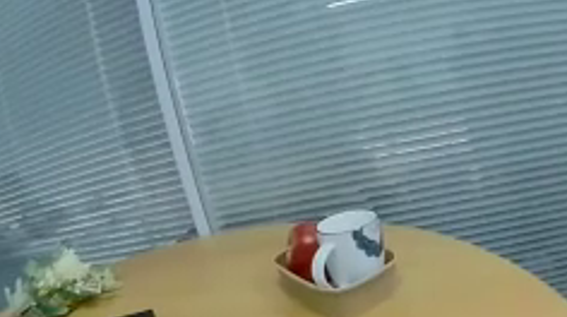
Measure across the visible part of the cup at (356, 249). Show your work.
Real size ≈ 7.4 cm
Endpoints: (318, 249), (383, 249)
Apparent size = 383 - 318 = 65 px
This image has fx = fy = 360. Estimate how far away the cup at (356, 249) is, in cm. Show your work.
Depth = focal length * real size / apparent size = 360 * 7.4 / 65 = 41.0 cm
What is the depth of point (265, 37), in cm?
72.5
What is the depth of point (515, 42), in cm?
68.9
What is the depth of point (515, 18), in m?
0.68
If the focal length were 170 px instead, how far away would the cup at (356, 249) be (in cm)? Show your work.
Depth = focal length * real size / apparent size = 170 * 7.4 / 65 = 19.4 cm
